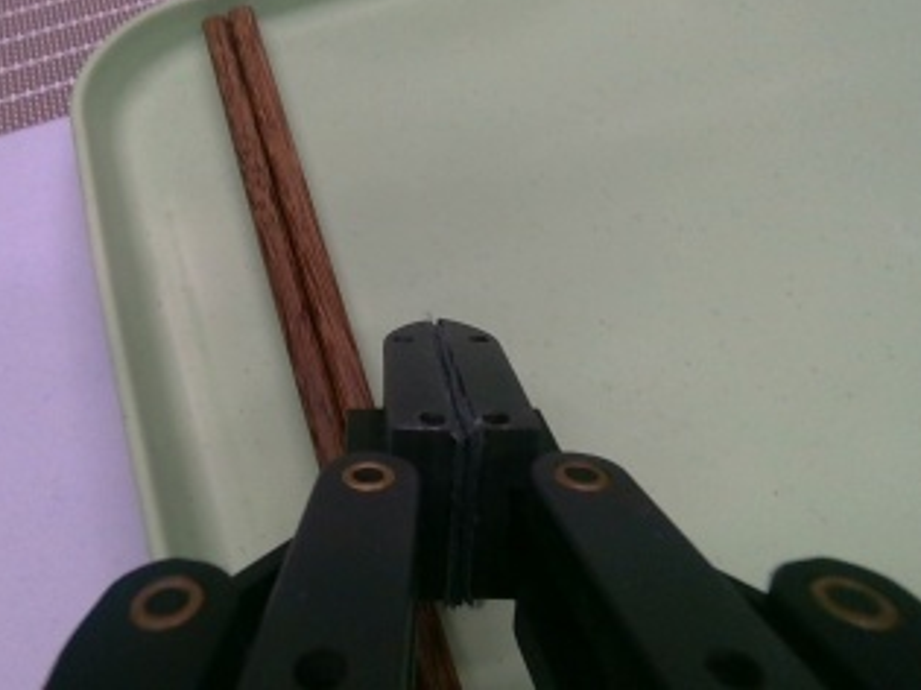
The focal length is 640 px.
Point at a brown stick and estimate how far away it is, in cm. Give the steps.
Position in the image: (302, 261)
Opposite edges: (262, 241), (318, 225)
Size in pixels = sqrt((318 - 262)**2 + (241 - 225)**2) = 58 px
Actual size ~ 1.2 cm
Distance = focal length * actual size / size in pixels = 640 * 1.2 / 58 = 13.2 cm
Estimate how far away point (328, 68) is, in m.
0.163
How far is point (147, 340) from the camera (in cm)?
12.4
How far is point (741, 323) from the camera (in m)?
0.122
